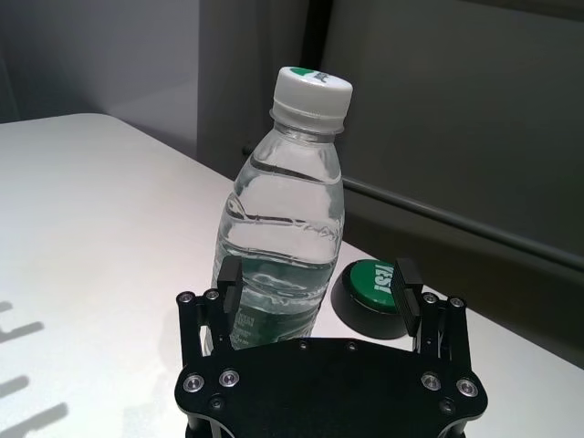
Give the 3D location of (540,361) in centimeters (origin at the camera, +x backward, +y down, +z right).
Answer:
(-34.0, 13.3, 23.5)

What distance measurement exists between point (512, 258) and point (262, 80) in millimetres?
680

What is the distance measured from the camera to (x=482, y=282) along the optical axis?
87.4 centimetres

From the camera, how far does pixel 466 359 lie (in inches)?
4.87

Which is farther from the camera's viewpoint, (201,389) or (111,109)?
(111,109)

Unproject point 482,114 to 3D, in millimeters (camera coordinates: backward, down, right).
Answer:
(-715, -217, 377)

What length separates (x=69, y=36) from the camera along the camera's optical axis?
633 mm

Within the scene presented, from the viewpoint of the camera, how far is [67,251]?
0.36 meters

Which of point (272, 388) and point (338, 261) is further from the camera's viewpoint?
point (338, 261)

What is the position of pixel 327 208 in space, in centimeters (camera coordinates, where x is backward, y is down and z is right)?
(-15.4, -0.6, 1.4)

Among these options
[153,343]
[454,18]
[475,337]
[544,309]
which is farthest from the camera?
[544,309]

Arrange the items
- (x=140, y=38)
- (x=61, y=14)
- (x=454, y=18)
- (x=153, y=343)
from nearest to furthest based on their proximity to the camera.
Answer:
(x=153, y=343)
(x=140, y=38)
(x=61, y=14)
(x=454, y=18)

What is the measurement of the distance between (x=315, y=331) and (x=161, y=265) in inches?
6.63

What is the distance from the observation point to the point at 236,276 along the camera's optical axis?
0.16 m

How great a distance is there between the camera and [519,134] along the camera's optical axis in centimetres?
70.1

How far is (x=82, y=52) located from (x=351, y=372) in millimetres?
747

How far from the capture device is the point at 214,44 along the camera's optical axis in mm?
549

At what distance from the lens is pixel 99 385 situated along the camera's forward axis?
251 millimetres

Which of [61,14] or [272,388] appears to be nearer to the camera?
[272,388]

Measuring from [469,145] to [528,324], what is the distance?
1.534 feet

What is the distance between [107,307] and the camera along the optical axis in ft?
1.01

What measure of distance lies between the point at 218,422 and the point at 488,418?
0.907 feet

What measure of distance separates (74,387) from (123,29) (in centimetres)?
54.4
